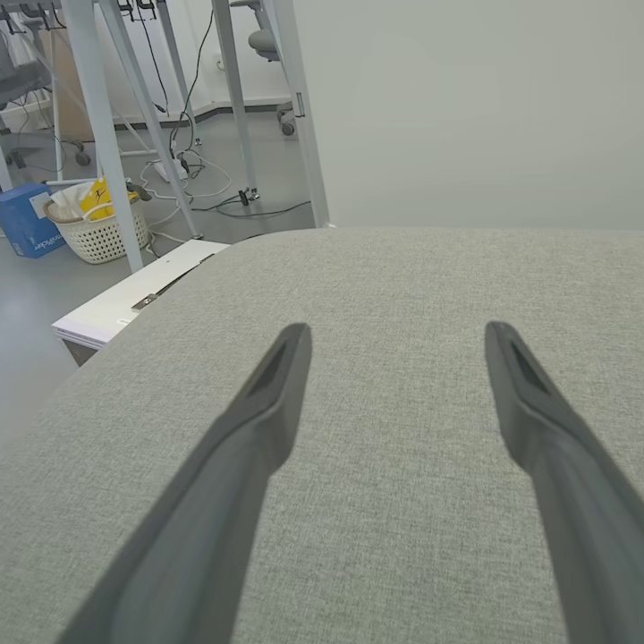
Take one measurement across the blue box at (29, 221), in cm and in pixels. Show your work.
True size ≈ 21.9 cm
Endpoints: (16, 188), (42, 254)
Size in the image = √((42 - 16)² + (254 - 188)²) = 71 px
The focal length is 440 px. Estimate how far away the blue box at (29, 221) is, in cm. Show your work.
Distance from the camera = focal length · true size / size in the image = 440 · 21.9 / 71 = 135.7 cm
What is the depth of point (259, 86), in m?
2.84
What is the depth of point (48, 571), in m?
0.20
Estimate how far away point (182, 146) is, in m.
2.34
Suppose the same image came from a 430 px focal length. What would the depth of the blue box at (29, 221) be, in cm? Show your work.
Distance from the camera = focal length · true size / size in the image = 430 · 21.9 / 71 = 132.6 cm
